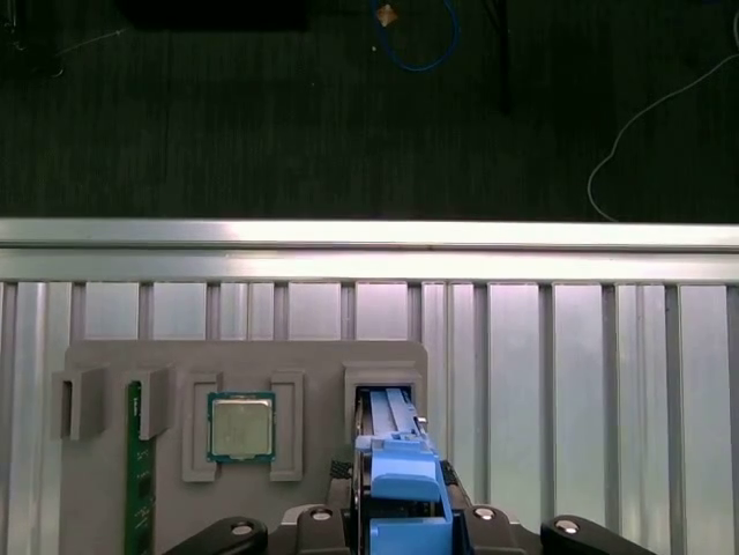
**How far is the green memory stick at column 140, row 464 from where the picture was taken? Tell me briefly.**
24.0 centimetres, roughly.

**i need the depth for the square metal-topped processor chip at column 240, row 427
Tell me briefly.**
Maybe 24.4 centimetres.

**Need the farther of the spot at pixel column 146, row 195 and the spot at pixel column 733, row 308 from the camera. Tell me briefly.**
the spot at pixel column 146, row 195

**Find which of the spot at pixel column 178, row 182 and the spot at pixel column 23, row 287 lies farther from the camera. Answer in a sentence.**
That would be the spot at pixel column 178, row 182.

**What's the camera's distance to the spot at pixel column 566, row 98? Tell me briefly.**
Looks like 112.2 centimetres.

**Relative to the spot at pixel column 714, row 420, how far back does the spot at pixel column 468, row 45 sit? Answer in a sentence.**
My estimate is 84.2 centimetres.

